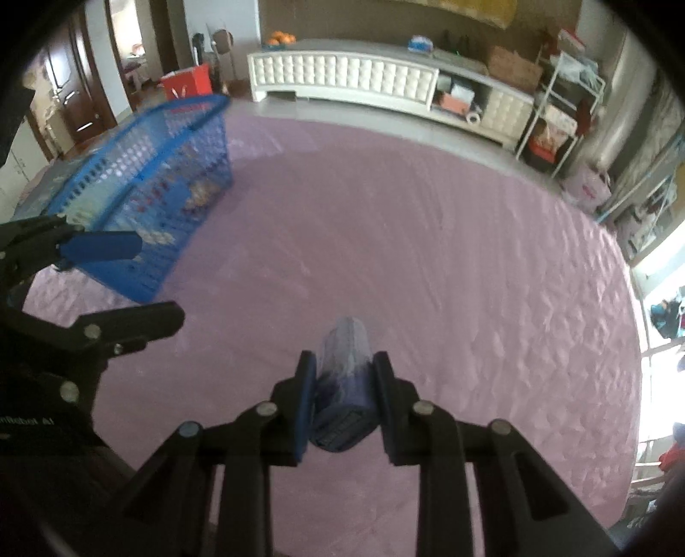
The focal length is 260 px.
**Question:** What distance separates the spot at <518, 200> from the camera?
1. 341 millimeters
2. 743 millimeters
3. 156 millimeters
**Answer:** 1. 341 millimeters

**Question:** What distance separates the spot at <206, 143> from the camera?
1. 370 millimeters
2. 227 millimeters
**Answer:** 2. 227 millimeters

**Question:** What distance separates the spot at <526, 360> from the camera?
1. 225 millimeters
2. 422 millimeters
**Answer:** 1. 225 millimeters

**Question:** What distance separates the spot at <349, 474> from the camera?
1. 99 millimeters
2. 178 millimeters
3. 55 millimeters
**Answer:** 2. 178 millimeters

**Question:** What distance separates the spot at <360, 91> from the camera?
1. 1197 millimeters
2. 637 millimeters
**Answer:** 1. 1197 millimeters

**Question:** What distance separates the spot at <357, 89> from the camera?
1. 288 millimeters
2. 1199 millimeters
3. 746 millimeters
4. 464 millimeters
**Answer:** 2. 1199 millimeters

